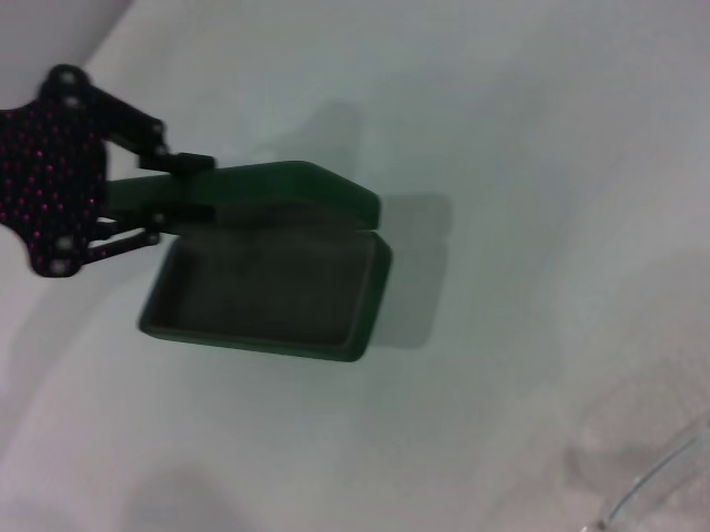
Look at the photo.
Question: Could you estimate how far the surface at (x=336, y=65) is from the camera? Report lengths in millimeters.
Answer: Roughly 517 millimeters.

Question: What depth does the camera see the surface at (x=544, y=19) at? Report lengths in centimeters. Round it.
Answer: About 45 centimeters.

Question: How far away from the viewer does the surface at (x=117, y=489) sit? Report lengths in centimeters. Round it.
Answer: Maybe 46 centimeters.

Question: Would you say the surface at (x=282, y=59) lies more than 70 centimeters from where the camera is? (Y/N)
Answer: N

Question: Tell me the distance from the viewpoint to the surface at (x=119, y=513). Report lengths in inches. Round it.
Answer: 18 inches, roughly.

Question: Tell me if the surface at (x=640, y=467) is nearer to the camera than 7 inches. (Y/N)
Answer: N

